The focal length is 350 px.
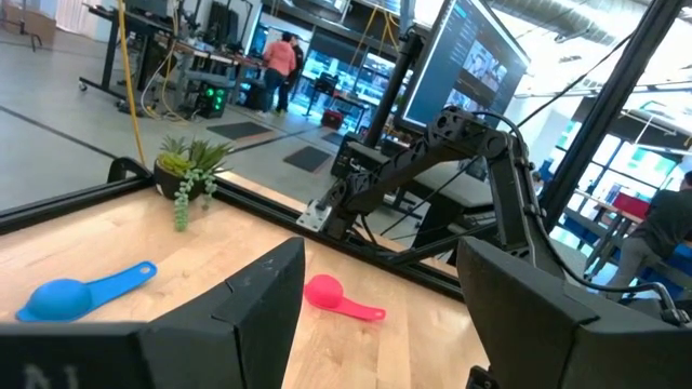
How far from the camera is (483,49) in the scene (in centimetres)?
116.2

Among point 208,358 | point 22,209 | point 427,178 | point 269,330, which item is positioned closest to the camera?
point 208,358

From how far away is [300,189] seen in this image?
357.1cm

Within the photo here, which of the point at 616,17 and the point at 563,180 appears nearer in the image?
the point at 563,180

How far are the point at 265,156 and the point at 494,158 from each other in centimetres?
398.7

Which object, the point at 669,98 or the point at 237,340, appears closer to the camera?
the point at 237,340

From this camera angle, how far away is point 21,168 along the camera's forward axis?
2.056 m

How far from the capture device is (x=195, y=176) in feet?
2.097

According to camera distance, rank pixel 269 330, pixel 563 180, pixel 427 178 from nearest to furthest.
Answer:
pixel 269 330 → pixel 563 180 → pixel 427 178

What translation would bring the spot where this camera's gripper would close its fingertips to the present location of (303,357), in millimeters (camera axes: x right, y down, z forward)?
(-65, 174, 314)

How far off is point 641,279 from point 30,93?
6.106 metres

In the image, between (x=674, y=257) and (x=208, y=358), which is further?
(x=674, y=257)

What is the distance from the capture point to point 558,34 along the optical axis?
4151 mm

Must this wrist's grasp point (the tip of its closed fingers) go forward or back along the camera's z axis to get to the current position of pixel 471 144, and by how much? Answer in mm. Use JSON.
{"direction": "forward", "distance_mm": 352}

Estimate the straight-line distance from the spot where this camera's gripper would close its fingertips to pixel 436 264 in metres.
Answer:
0.767

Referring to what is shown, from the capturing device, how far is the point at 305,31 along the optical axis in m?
5.493

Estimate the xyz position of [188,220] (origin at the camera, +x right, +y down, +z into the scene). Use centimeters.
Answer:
(-28.1, 4.1, 61.3)

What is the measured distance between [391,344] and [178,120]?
4.410 metres

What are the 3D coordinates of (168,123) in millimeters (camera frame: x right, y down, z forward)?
(-2052, -841, 3950)

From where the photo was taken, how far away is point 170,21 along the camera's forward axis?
3890mm

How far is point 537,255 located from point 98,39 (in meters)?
6.659

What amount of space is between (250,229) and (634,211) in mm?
4580

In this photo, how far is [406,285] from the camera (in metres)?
0.696

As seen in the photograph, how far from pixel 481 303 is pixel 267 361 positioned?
0.175 feet

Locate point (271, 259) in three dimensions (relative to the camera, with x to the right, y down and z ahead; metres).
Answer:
(-0.019, 0.016, 0.087)

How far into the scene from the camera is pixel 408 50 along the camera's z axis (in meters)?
1.032

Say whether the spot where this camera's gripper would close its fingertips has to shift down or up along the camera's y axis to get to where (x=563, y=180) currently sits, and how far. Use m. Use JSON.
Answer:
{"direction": "up", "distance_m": 0.050}
